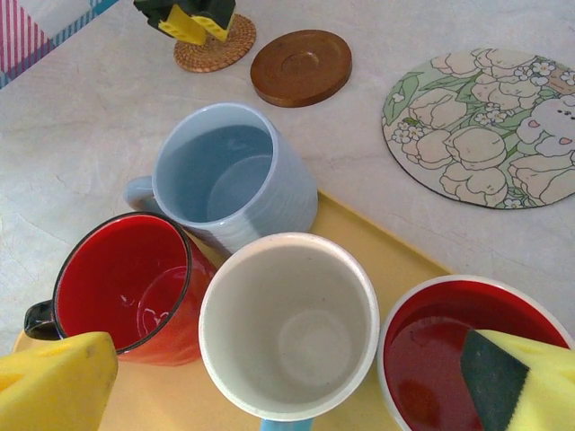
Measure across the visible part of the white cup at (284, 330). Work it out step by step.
Real size ≈ 8.2 cm
Edge pixels: (222, 393), (355, 260)
Size in pixels = √((355 − 222)² + (393 − 260)²) = 188 px
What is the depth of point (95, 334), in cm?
8.6
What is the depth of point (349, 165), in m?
0.316
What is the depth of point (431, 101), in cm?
32.9
